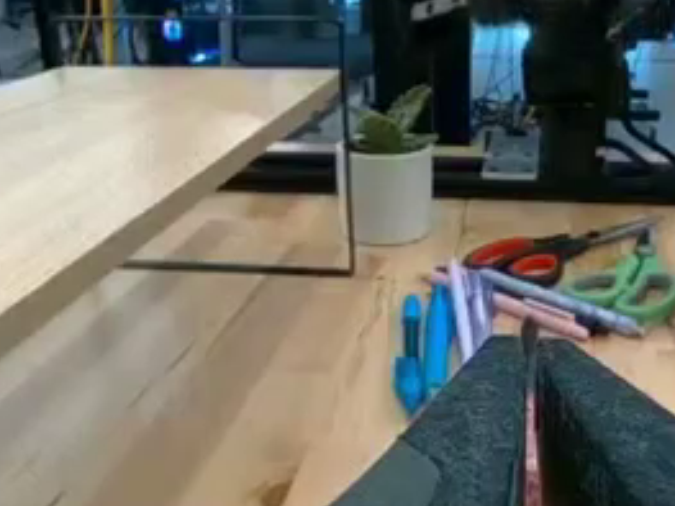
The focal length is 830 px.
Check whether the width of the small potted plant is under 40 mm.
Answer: no
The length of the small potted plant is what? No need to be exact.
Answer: 110 mm
